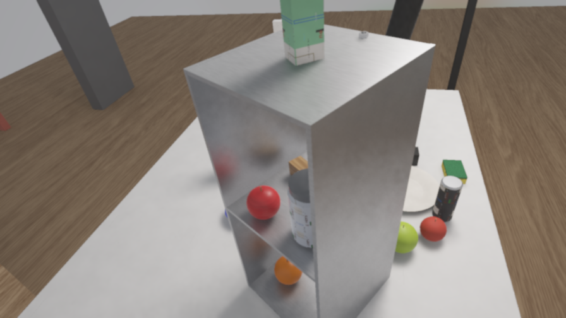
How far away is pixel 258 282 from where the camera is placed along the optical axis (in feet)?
2.677

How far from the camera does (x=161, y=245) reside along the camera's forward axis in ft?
3.106

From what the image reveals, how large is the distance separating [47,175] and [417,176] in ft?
8.284

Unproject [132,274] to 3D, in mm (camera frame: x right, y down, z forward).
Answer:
(-406, 314, 878)

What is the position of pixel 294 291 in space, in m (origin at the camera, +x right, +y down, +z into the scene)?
(0.028, 0.323, 0.788)

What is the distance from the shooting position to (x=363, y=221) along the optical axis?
1.716 ft

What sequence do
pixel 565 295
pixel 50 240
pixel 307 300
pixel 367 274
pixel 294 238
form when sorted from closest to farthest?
pixel 294 238, pixel 367 274, pixel 307 300, pixel 565 295, pixel 50 240

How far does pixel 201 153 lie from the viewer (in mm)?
1289

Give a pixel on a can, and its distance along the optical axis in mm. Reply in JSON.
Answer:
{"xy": [447, 198], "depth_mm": 858}

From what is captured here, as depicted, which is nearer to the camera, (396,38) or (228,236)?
(396,38)

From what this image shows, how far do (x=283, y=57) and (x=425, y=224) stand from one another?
62.5cm

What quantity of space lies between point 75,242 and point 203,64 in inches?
71.94

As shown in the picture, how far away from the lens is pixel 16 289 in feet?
4.402

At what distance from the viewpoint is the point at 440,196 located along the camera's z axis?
87.2 cm

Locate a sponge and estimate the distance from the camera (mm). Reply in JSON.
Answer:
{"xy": [454, 169], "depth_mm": 1038}

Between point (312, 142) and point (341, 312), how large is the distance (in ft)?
1.475

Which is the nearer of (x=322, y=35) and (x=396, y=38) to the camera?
(x=322, y=35)

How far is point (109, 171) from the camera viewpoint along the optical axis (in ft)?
7.618

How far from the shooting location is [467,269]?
79.8 centimetres
